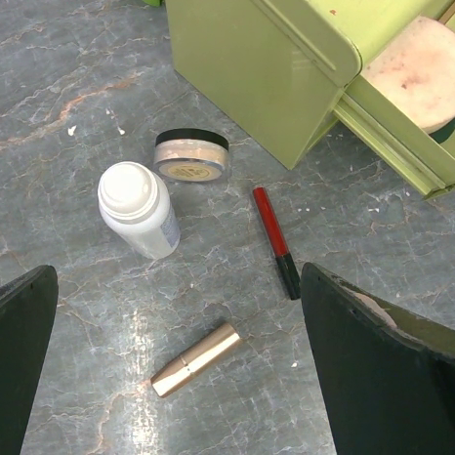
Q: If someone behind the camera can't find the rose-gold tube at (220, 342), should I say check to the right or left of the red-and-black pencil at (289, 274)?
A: left
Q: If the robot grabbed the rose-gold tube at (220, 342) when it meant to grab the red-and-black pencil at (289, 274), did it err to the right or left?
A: left
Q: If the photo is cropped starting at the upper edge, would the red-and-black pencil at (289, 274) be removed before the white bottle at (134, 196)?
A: no
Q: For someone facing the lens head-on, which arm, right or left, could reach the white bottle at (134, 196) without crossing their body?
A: right
